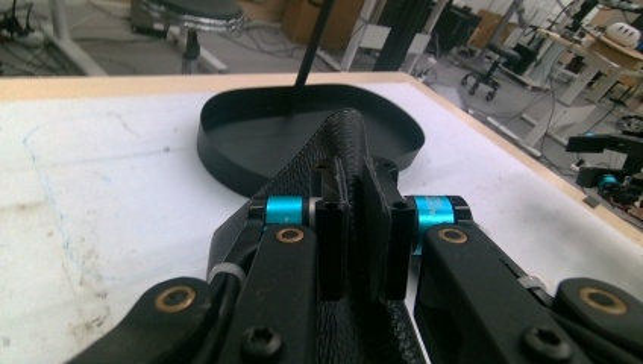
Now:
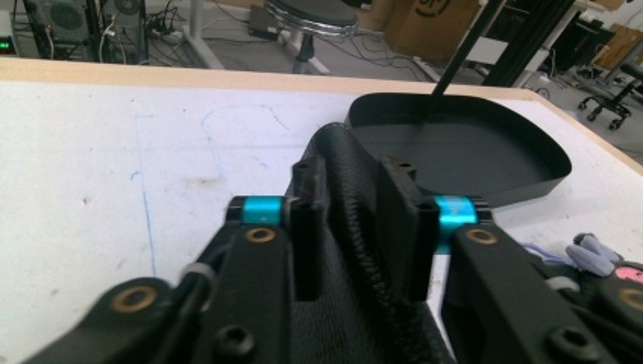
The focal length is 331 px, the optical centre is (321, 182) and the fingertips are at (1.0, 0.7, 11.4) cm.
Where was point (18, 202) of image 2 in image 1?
out of view
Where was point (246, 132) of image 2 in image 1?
[85, 145]
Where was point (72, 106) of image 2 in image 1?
out of view
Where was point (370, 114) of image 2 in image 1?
[232, 111]
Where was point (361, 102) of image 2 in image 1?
[218, 100]
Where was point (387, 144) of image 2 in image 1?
[253, 139]
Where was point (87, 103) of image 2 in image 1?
out of view
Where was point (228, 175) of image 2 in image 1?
[58, 195]
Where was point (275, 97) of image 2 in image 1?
[125, 104]
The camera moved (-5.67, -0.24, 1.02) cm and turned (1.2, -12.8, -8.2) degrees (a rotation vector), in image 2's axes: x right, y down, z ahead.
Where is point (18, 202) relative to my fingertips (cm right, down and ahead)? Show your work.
Match in image 1: out of view, so can't triangulate
Depth by eye: about 19.1 cm
Right of the camera: about -17.7 cm
Down from the camera: about 1.2 cm
Offset = (right, down, depth) - fingertips = (-17.7, 1.2, 19.1) - (1.0, 0.7, 11.4) = (-18.7, 0.5, 7.7) cm
Between the fingers? no
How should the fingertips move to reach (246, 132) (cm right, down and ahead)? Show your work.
Match in image 1: (85, 145)
Lens distortion: small
Without the rotation = (85, 145) rotated by (-1.2, 12.8, 8.2) degrees = (189, 131)
Parallax in x = 189 - 246 = -57 px
Pixels from centre = 189 - 321 = -132 px
Depth = (focal length * move right - pixels from centre * move ahead) / parallax = (331 * (-5.67) - (-132) * 1.02) / (-57) = (-1876.77 - (-134.64)) / (-57) = -1742.13 / (-57) = 30.6 cm
Right of the camera = (x - centre x) * depth / focal length = (246 - 321) * 30.6 / 331 = -6.9 cm
Down from the camera = (y - centre y) * depth / focal length = (132 - 182) * 30.6 / 331 = -4.6 cm
Offset = (right, down, depth) - fingertips = (-6.9, -4.6, 30.6) - (1.0, 0.7, 11.4) = (-7.9, -5.3, 19.2) cm
Between the fingers? no
